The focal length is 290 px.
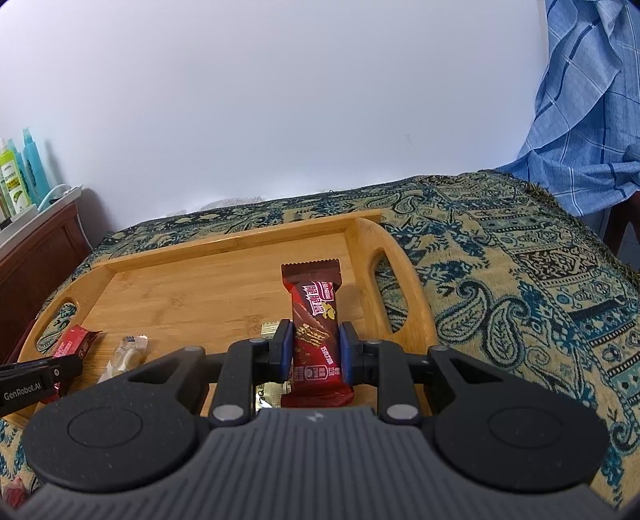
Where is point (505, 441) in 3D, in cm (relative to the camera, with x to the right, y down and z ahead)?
(3.7, 3.6, 4.1)

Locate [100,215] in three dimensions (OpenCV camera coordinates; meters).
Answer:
(-0.515, -0.092, 0.570)

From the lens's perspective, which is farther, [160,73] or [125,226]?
[125,226]

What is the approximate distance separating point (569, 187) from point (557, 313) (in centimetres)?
37.3

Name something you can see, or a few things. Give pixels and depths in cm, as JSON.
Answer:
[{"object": "small pale wrapped candy", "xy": [126, 354], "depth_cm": 19.0}, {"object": "beige packet", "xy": [269, 394], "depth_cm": 13.7}, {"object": "dark red wafer bar wrapper", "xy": [315, 320], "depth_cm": 14.6}, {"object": "bright red bar", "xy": [74, 342], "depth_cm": 20.0}, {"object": "blue-and-tan paisley cloth", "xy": [520, 280], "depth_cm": 21.8}, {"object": "dark-red wafer", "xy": [316, 340], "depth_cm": 13.7}]

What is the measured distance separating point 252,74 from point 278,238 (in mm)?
320

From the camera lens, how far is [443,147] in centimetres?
50.1

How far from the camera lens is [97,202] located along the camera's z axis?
0.55 m

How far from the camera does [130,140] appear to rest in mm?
484

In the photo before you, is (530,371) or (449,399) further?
(530,371)

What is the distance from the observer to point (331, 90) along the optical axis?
45.3cm

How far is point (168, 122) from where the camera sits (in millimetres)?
472

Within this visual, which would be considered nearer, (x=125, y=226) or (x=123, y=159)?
(x=123, y=159)

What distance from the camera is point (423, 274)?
250mm

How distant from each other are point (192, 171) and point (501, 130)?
617 mm

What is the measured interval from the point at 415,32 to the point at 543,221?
371mm

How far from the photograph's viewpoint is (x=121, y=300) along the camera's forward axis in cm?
27.9

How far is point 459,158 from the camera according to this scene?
1.678 ft
